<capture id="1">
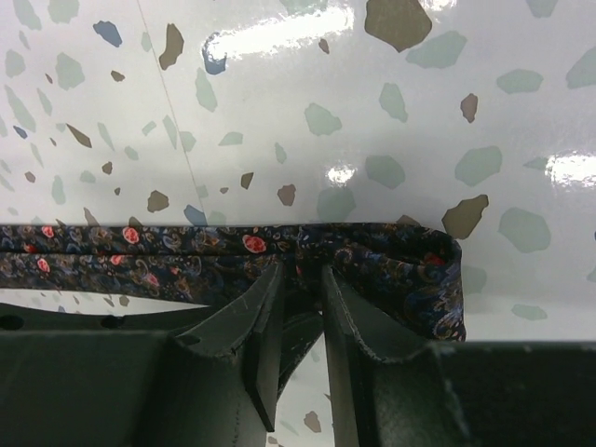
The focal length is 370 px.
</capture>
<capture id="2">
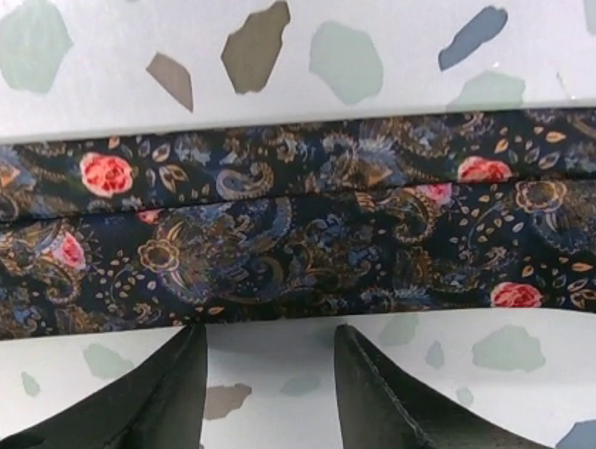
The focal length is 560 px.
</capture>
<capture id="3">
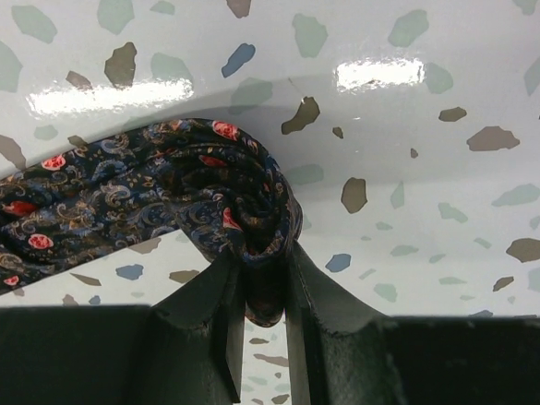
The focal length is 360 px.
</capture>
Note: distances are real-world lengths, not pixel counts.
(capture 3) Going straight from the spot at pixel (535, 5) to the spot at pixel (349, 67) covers 63mm.
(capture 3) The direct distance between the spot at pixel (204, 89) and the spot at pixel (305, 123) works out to 43mm.
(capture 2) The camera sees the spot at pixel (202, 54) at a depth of 125mm.
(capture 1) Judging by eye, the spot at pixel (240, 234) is 177mm from the camera.
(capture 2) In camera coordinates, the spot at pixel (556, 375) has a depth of 153mm.
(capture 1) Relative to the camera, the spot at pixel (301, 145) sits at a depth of 146mm.
